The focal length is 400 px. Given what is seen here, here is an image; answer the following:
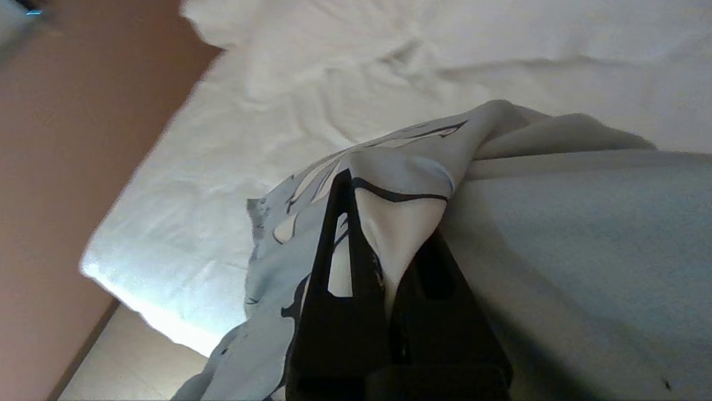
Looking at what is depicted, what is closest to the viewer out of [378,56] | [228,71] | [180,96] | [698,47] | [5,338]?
[698,47]

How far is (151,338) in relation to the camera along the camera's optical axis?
1.711m

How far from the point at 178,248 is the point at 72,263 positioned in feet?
4.357

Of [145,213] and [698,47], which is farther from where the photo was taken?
[145,213]

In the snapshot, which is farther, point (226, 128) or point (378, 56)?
point (226, 128)

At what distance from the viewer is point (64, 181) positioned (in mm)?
1777

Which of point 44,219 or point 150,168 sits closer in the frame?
point 150,168

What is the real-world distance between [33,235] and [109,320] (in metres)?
0.551

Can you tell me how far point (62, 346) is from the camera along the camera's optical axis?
5.934ft

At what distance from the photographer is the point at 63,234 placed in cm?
178.3

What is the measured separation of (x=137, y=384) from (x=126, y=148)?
1121 mm

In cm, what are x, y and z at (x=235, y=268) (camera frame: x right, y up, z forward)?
(-23.0, -12.9, 74.6)

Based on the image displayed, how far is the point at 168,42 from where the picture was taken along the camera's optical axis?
210.9 cm

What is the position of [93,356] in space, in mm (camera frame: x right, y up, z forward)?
(-1290, -766, 1894)

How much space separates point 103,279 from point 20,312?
1020mm

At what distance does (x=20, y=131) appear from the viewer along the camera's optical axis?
164.7 centimetres

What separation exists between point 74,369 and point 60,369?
2.31 inches

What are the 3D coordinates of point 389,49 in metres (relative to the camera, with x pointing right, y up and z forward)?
(0.072, 0.332, 0.864)

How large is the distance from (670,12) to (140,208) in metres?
1.229

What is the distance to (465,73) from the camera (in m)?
0.725

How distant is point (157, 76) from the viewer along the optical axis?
2.072 metres

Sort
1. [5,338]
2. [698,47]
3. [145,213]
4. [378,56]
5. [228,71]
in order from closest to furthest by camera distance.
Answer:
[698,47], [378,56], [145,213], [228,71], [5,338]

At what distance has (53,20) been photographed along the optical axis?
67.38 inches
